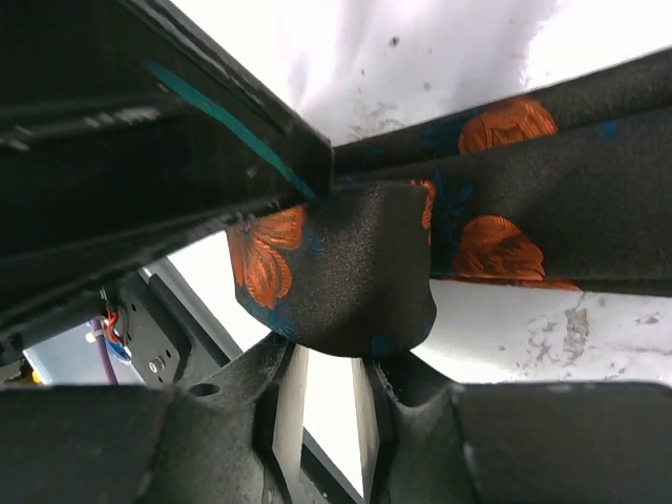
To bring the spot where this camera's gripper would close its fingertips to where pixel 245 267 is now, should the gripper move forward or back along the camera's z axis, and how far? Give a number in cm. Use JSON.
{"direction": "back", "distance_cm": 4.2}

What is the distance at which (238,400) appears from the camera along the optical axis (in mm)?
66

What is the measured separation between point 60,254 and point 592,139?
97 millimetres

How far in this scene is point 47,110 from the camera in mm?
55

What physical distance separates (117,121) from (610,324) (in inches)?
4.46

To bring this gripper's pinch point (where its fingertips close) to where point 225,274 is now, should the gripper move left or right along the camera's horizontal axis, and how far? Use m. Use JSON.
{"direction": "left", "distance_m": 0.052}

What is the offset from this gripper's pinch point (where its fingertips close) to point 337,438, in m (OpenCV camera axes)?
(0.004, 0.067, 0.044)

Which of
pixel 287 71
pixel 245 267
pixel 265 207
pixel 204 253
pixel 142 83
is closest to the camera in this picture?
pixel 142 83

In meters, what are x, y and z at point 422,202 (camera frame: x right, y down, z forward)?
(0.019, -0.011, 0.088)

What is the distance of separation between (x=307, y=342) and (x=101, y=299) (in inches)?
9.47

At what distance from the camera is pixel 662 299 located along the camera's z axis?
3.57 inches

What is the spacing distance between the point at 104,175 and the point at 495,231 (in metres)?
0.081

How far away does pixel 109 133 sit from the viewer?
0.200ft

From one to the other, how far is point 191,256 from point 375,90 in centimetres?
14.4

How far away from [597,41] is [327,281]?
0.242 ft

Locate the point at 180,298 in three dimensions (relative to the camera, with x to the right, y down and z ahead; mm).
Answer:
(-95, 28, 252)

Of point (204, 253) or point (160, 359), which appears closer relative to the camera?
point (204, 253)

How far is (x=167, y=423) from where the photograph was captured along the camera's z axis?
3.3 centimetres

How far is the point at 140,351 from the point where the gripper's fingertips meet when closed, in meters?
0.201

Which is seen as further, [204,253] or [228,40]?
[204,253]

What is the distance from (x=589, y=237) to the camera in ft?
0.275

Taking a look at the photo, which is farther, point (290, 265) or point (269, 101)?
point (290, 265)

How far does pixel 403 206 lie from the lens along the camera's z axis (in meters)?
0.084

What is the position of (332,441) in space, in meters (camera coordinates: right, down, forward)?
(-0.001, 0.091, 0.197)

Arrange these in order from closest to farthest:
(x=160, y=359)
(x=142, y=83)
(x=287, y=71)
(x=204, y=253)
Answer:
(x=142, y=83), (x=287, y=71), (x=204, y=253), (x=160, y=359)

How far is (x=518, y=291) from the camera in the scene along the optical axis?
111 mm

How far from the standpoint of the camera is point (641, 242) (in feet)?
0.257
